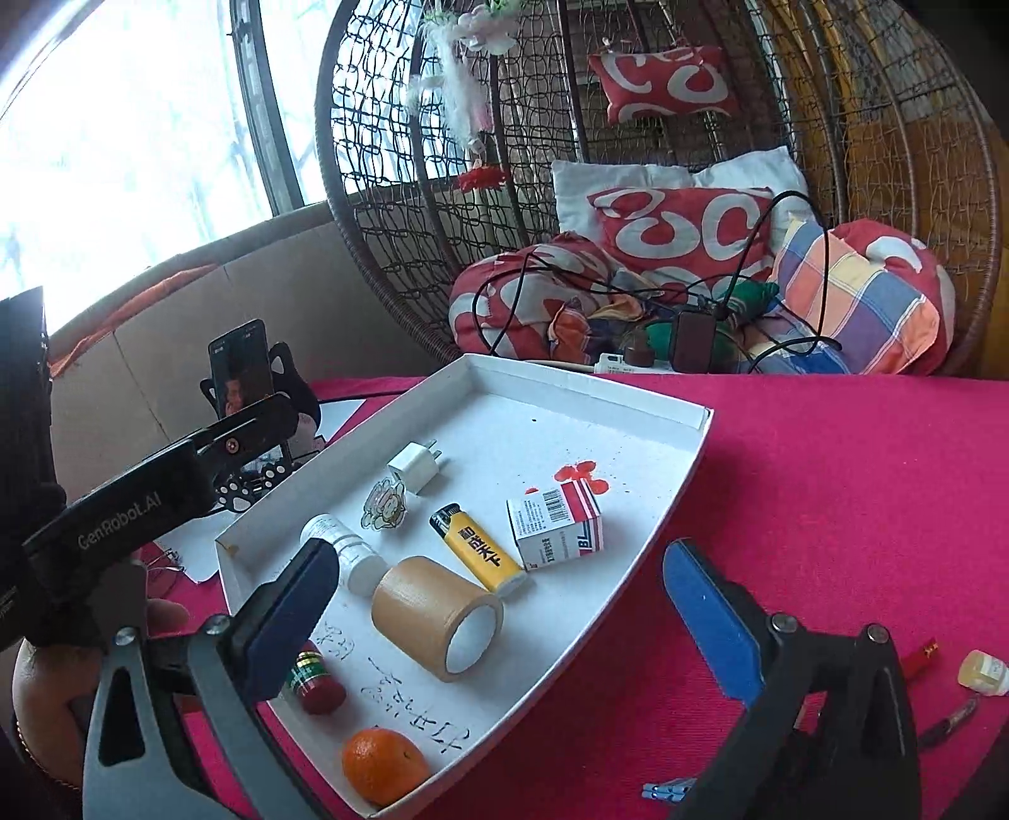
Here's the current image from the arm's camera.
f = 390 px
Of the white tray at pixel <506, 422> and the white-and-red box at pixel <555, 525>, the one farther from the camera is the white tray.
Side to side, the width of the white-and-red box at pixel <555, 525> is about 4.8 cm.
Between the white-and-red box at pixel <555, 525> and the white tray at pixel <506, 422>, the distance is 15.7 cm.
